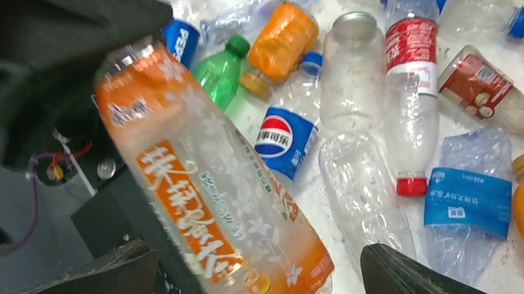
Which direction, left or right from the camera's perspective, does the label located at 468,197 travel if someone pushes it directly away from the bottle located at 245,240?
right
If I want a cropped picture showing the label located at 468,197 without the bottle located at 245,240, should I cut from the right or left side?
left
